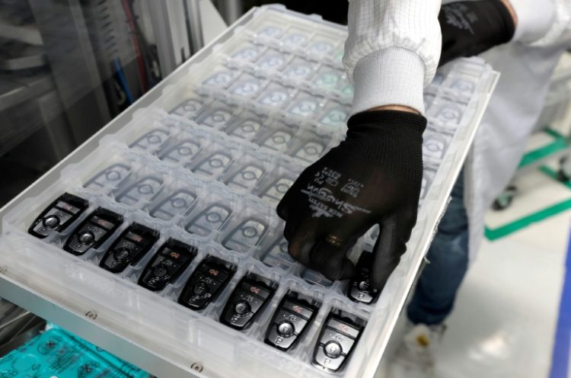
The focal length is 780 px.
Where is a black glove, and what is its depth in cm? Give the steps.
Pixel: (358, 196)
Opposite edges: (311, 267), (413, 113)
Apparent span = sqrt((413 - 311)^2 + (267 - 113)^2) = 185 px
Actual span ≈ 16.6 cm
Depth = focal length * actual span / apparent span = 780 * 16.6 / 185 = 70.0 cm
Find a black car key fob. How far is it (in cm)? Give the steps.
Pixel: (336, 340)
Opposite edges: (322, 367), (350, 315)
Apparent span = sqrt((350 - 322)^2 + (367 - 315)^2) = 59 px
Actual span ≈ 5.3 cm
Depth = focal length * actual span / apparent span = 780 * 5.3 / 59 = 70.1 cm
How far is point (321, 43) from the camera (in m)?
1.03
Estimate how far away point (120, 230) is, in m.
0.77
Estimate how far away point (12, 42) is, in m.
0.85
